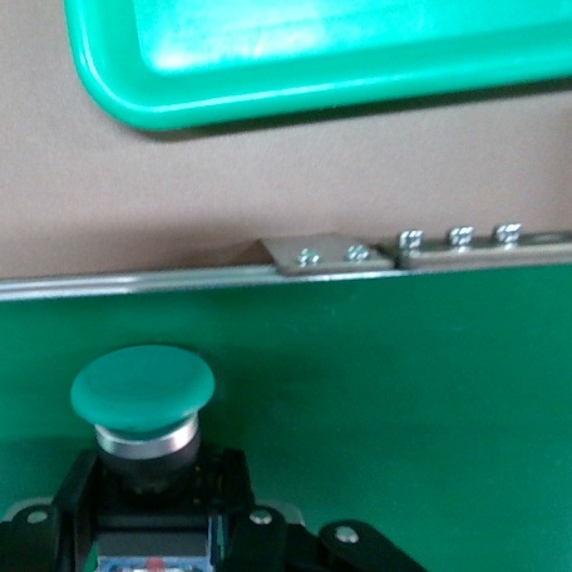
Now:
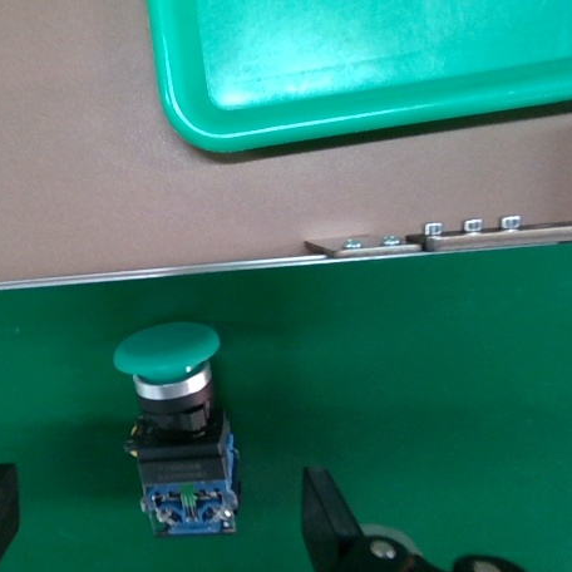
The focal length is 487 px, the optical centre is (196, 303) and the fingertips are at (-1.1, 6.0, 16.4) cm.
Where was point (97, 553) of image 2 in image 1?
out of view
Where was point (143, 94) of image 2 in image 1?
[60, 52]
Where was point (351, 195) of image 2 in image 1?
[317, 184]
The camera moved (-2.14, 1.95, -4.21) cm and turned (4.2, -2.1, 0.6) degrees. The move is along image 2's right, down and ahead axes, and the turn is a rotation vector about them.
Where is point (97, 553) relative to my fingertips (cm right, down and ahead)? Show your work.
Match in image 1: out of view, so can't triangulate
Depth ~ 21.7 cm
Right of the camera ~ -4.5 cm
Down from the camera ~ 11.3 cm
Offset = (right, down, depth) - fingertips = (-4.5, 11.3, 21.7) - (-1.1, 6.0, 16.4) = (-3.4, 5.3, 5.3) cm
If I closed now, would that point be between the fingertips? no
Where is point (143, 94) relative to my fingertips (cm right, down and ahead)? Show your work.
Match in image 1: (60, 52)
Lens distortion: small
Corrected for the turn = (60, 52) rotated by (-4.2, 2.1, -0.6) degrees = (81, 99)
Disparity in x = 81 - 143 = -62 px
Pixels from centre = 81 - 196 = -115 px
Depth = (focal length * move right - pixels from centre * move ahead) / disparity = (487 * (-2.14) - (-115) * (-4.21)) / (-62) = (-1042.18 - 484.15) / (-62) = -1526.33 / (-62) = 24.6 cm
Right of the camera = (x - centre x) * depth / focal length = (143 - 196) * 24.6 / 487 = -2.7 cm
Down from the camera = (y - centre y) * depth / focal length = (94 - 303) * 24.6 / 487 = -10.6 cm
Offset = (right, down, depth) - fingertips = (-2.7, -10.6, 24.6) - (-1.1, 6.0, 16.4) = (-1.6, -16.6, 8.2) cm
If I closed now, would that point be between the fingertips? no
